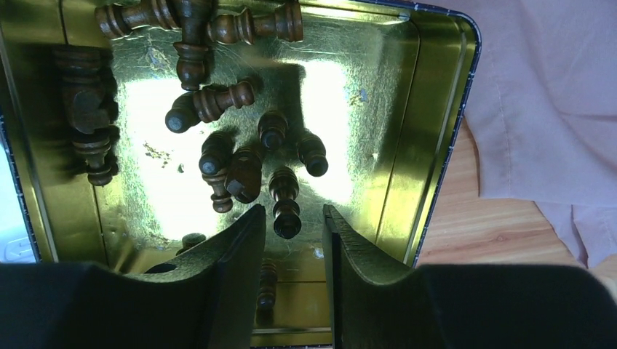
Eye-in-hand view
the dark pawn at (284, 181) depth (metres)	0.173
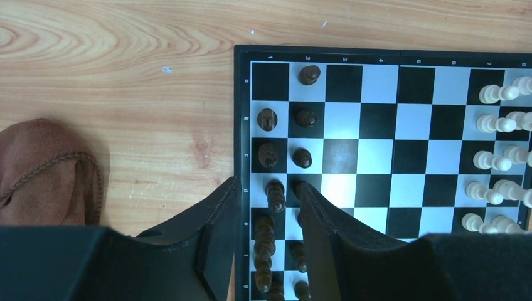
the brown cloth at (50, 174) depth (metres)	0.213
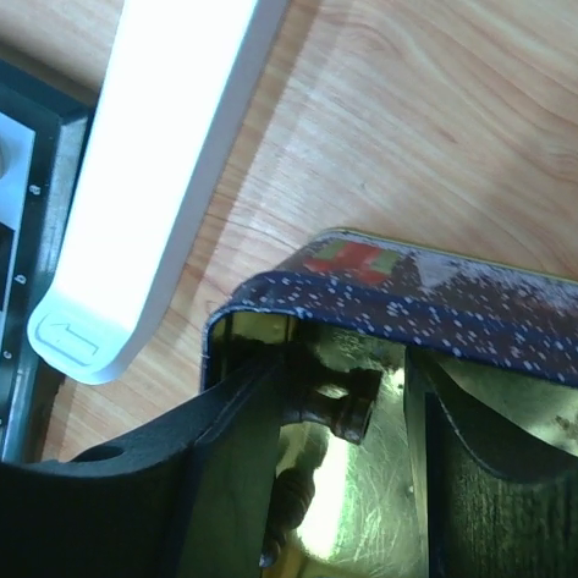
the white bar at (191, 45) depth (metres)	0.122
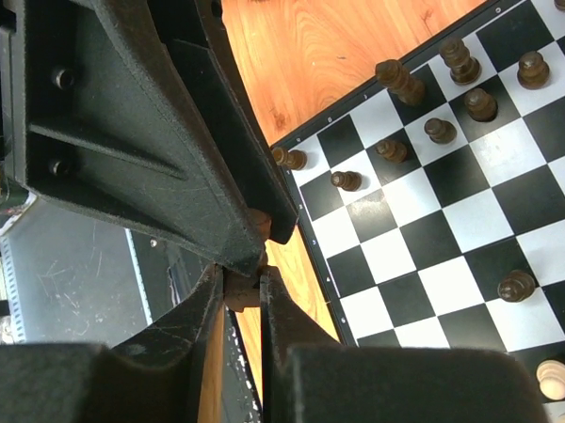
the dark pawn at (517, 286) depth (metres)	0.222
